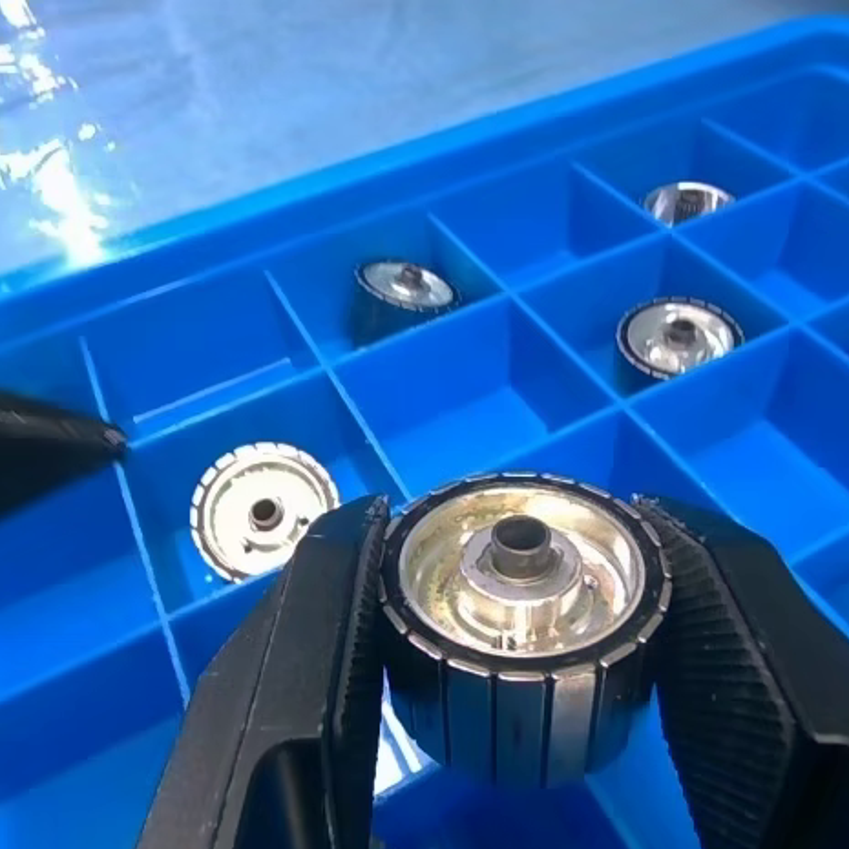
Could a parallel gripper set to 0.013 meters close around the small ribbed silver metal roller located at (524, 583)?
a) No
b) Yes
a) No
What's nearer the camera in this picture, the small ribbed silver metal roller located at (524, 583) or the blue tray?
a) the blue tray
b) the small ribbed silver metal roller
b) the small ribbed silver metal roller
